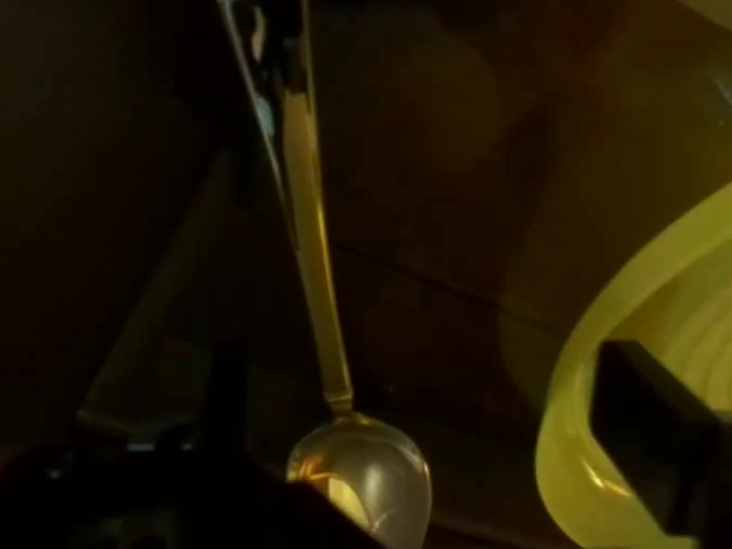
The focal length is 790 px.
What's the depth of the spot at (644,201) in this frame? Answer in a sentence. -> Relative to the camera, the spot at (644,201) sits at a depth of 7.0 inches.
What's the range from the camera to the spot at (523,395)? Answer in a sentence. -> From the lens, the spot at (523,395) is about 8.8 inches away.
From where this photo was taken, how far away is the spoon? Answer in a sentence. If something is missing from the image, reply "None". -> The estimated depth of the spoon from the camera is 6.0 inches.
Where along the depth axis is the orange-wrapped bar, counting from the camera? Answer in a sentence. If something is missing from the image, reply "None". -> None
